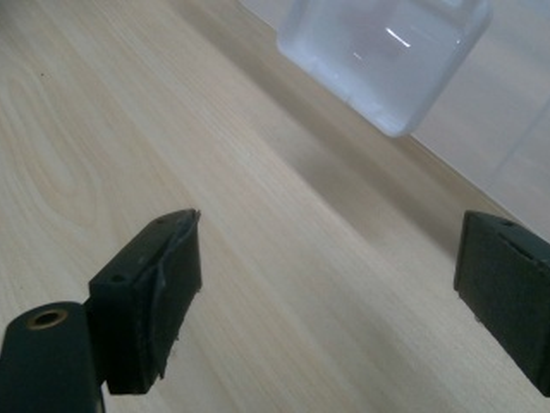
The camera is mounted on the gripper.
Quick one: depth of point (396, 193)? Roughly is fine. Reply in plain English.
Answer: Depth: 18 centimetres.
Point (480, 343) — depth? Roughly is fine. Reply in plain English.
Answer: Roughly 14 centimetres.
Tell me the distance from the camera to point (57, 191). Roughly is fine. Reply in plain English.
Answer: Roughly 20 centimetres.
How far off is point (248, 250) from whoever took this picture? Roughly is fine. Reply in plain English.
Answer: Maybe 17 centimetres.
Guess how far point (16, 272) is from the lens. Roughly is fine. Reply in plain English.
Answer: I'd say 18 centimetres.
Would you say point (114, 100) or point (502, 155) is farther from the camera? Reply in plain English.
Answer: Point (114, 100) is further.
Can you estimate how far point (248, 250) is from point (480, 343)? Roughly is fine. Reply in plain English.
Answer: 10 centimetres
In the actual world, point (57, 191) is how far from point (16, 272)? Roughly is fine. Reply in plain English.
Answer: Looks like 4 centimetres.
